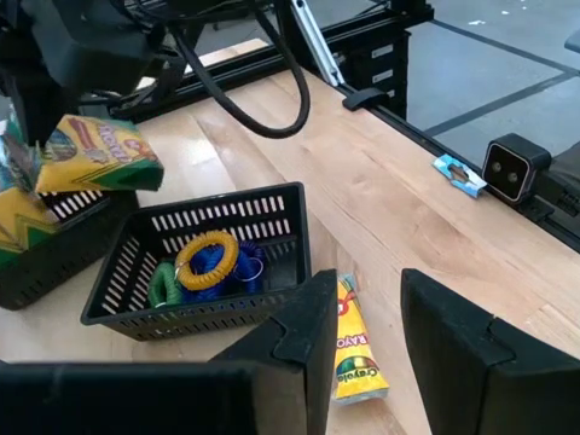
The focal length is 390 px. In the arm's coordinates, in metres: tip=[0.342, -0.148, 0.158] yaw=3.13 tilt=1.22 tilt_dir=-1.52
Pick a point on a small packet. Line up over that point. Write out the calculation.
Small packet: at (363, 386)
Spot straight below the gripper: below the picture
Error right in the picture ≈ -0.019 m
Error up in the picture ≈ 0.044 m
Picture right, in the arm's axes = (cos(yaw), sin(yaw)) = (cos(3.13), sin(3.13)) = (-1.000, 0.012)
Picture up, in the arm's axes = (-sin(yaw), cos(yaw)) = (-0.012, -1.000)
Move = error right × picture right + error up × picture up = -0.019 × (-1.000, 0.012) + 0.044 × (-0.012, -1.000) = (0.018, -0.044) m
Target = tip + move = (0.342, -0.148) + (0.018, -0.044) = (0.360, -0.192) m
Length of the move = √(0.018² + (-0.044)²) = 0.048 m
Lined up before moving (within 0.02 m)? 0.048 ≥ 0.02, so no
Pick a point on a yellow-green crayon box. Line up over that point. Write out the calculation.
Yellow-green crayon box: at (19, 212)
Spot straight below the gripper: below the picture
Error right in the picture ≈ -0.287 m
Error up in the picture ≈ 0.178 m
Picture right, in the arm's axes = (cos(yaw), sin(yaw)) = (cos(3.13), sin(3.13)) = (-1.000, 0.012)
Picture up, in the arm's axes = (-sin(yaw), cos(yaw)) = (-0.012, -1.000)
Move = error right × picture right + error up × picture up = -0.287 × (-1.000, 0.012) + 0.178 × (-0.012, -1.000) = (0.285, -0.181) m
Target = tip + move = (0.342, -0.148) + (0.285, -0.181) = (0.627, -0.329) m
Length of the move = √(0.285² + (-0.181)²) = 0.338 m
Lined up before moving (within 0.02 m)? 0.338 ≥ 0.02, so no
